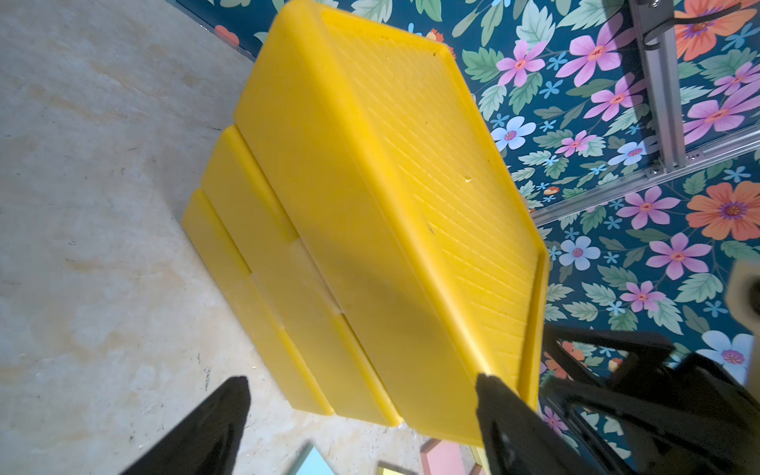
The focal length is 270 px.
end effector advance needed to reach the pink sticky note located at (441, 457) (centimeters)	14.7
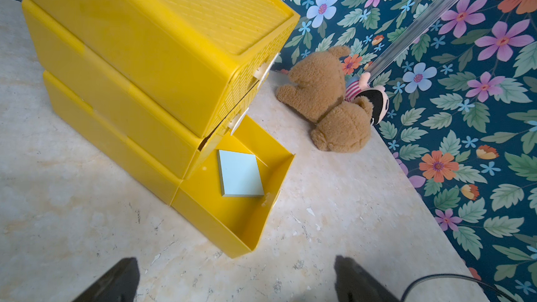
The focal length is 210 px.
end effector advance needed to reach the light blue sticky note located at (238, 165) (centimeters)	25.4
